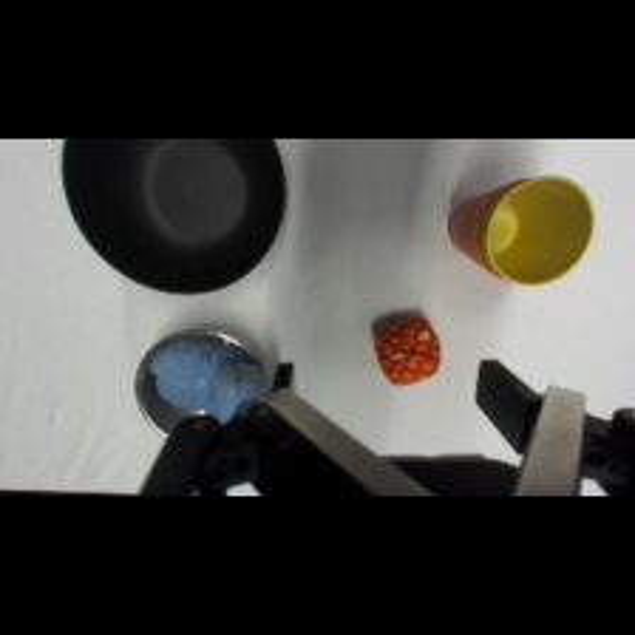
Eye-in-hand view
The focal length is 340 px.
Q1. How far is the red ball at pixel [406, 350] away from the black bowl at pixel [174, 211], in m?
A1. Around 0.261 meters.

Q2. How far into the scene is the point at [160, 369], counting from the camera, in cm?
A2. Approximately 33.7 centimeters.

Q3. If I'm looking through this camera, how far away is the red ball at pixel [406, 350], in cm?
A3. About 32.4 centimeters.

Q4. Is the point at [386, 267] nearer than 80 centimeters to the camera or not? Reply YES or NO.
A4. YES

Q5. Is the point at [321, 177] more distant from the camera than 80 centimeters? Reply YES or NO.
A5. NO

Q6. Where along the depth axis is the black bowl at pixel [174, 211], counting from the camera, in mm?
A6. 333 millimeters, roughly.

